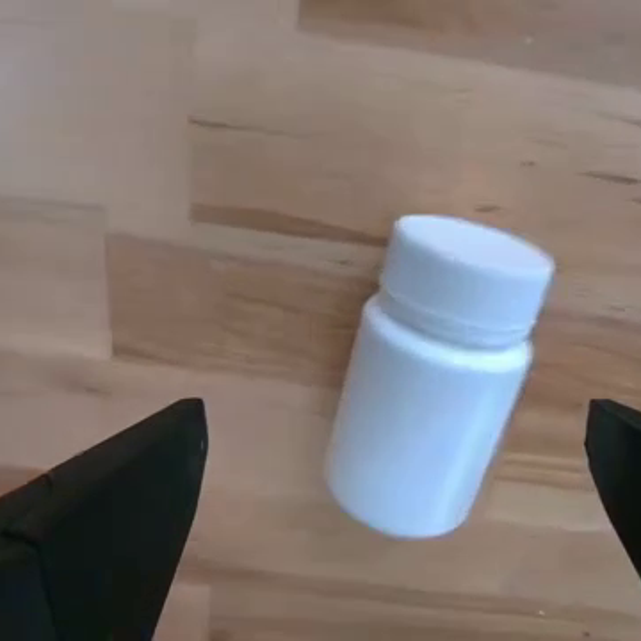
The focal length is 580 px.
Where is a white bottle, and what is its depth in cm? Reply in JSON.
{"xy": [440, 353], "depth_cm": 12.2}
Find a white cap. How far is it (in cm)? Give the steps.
Position in the image: (465, 278)
Endpoints: (385, 259), (542, 304)
Apparent span = sqrt((542 - 385)^2 + (304 - 259)^2) = 163 px
Physical span ≈ 3.6 cm
Depth = focal length * physical span / apparent span = 580 * 3.6 / 163 = 12.8 cm
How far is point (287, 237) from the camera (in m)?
0.149
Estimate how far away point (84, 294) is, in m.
0.156
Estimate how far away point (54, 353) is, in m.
0.164
